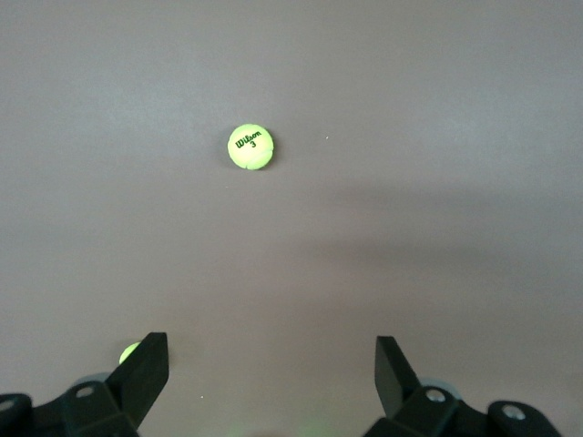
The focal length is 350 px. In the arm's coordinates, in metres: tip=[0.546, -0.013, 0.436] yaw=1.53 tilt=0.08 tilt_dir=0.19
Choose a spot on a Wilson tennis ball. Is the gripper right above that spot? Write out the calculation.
Wilson tennis ball: at (250, 146)
Spot straight below the gripper: (283, 216)
Offset right in the image ≈ -0.046 m
Offset up in the image ≈ 0.115 m
Image right, in the arm's axes = (cos(yaw), sin(yaw)) = (cos(1.53), sin(1.53)) = (0.041, 0.999)
Image up, in the arm's axes = (-sin(yaw), cos(yaw)) = (-0.999, 0.041)
Move = offset right · image right + offset up · image up = -0.046 · (0.041, 0.999) + 0.115 · (-0.999, 0.041) = (-0.117, -0.041) m
Goal = tip + move = (0.546, -0.013) + (-0.117, -0.041) = (0.429, -0.054) m
Distance to move = √((-0.117)² + (-0.041)²) = 0.124 m
Lined up (within 0.02 m)? 0.124 ≥ 0.02, so no
